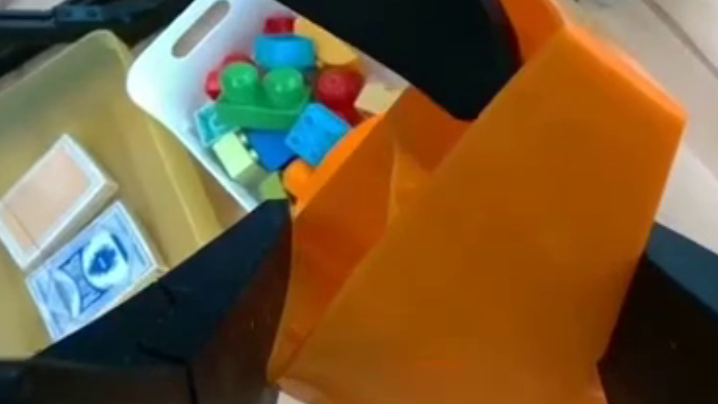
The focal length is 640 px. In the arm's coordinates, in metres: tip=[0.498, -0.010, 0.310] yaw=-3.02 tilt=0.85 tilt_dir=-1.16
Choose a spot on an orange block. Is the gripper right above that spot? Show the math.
Orange block: at (469, 246)
Going straight down, the gripper lands at: (443, 230)
Gap right in the image ≈ 0.009 m
Gap up in the image ≈ -0.009 m
Image right, in the arm's axes = (cos(yaw), sin(yaw)) = (cos(-3.02), sin(-3.02)) = (-0.993, -0.121)
Image up, in the arm's axes = (-sin(yaw), cos(yaw)) = (0.121, -0.993)
Move = gap right × image right + gap up × image up = 0.009 × (-0.993, -0.121) + (-0.009) × (0.121, -0.993) = (-0.010, 0.008) m
Target = tip + move = (0.498, -0.010) + (-0.010, 0.008) = (0.488, -0.002) m
Length of the move = √((-0.010)² + 0.008²) = 0.013 m
Lined up (within 0.02 m)? 0.013 < 0.02, so yes
